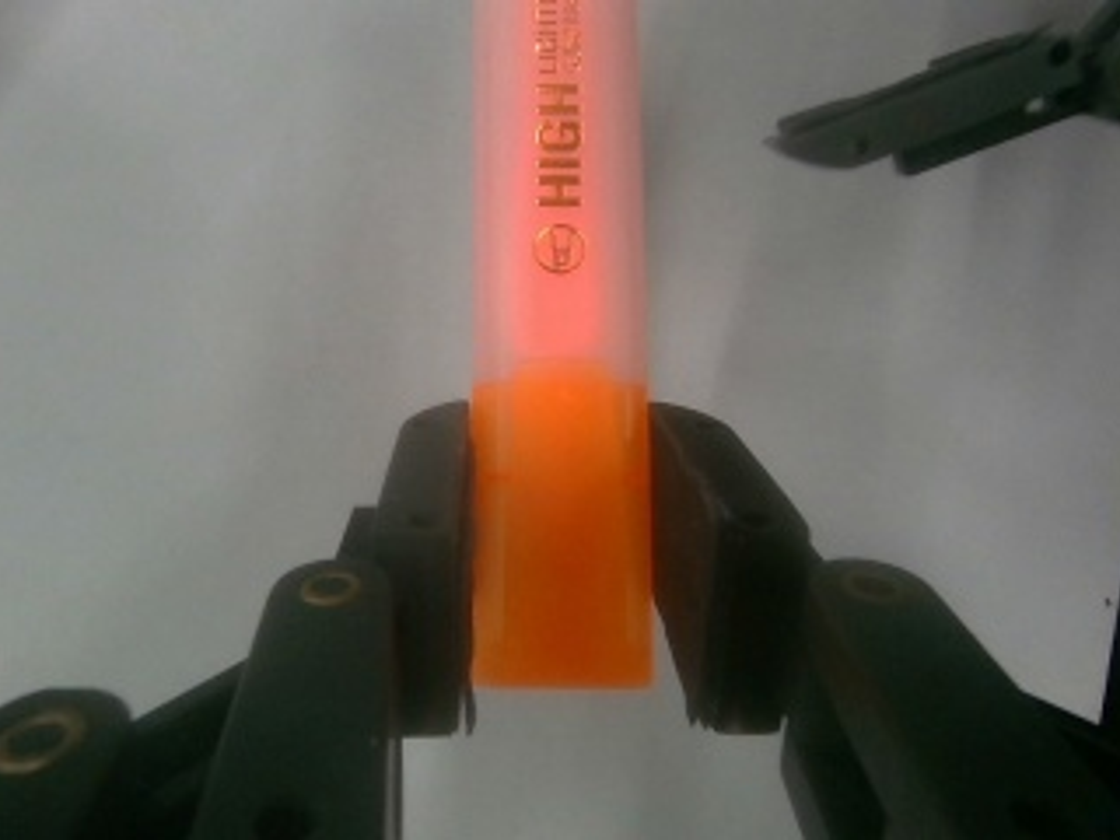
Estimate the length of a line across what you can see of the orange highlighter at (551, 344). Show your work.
Real span ≈ 1.8 cm
Opposite edges: (477, 344), (642, 344)
Span in pixels = 642 - 477 = 165 px
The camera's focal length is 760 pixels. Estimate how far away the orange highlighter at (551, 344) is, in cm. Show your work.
Depth = focal length × real span / span in pixels = 760 × 1.8 / 165 = 8.3 cm
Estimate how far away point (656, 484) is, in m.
0.085
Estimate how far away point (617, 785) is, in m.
0.146
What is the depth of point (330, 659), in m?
0.060
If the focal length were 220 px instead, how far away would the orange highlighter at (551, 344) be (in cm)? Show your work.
Depth = focal length × real span / span in pixels = 220 × 1.8 / 165 = 2.4 cm
